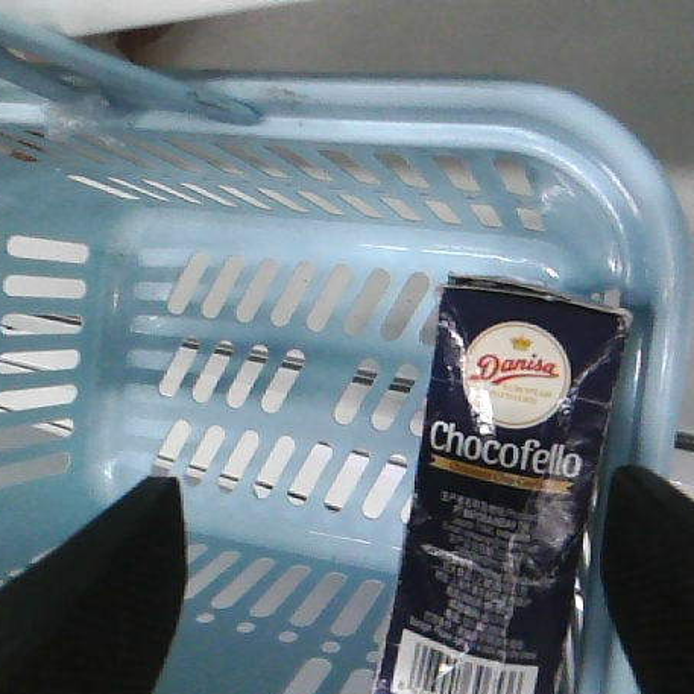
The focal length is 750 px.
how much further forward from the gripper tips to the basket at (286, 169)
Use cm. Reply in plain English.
The axial distance from the jaws to the basket at (286, 169) is 13.5 cm.
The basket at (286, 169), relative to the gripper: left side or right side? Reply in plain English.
In this image, the basket at (286, 169) sits on the gripper's left.
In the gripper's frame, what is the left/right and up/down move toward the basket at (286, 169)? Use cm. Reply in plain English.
To line the gripper up with the basket at (286, 169) in its own frame, it should move 3.1 cm left and 3.7 cm up.
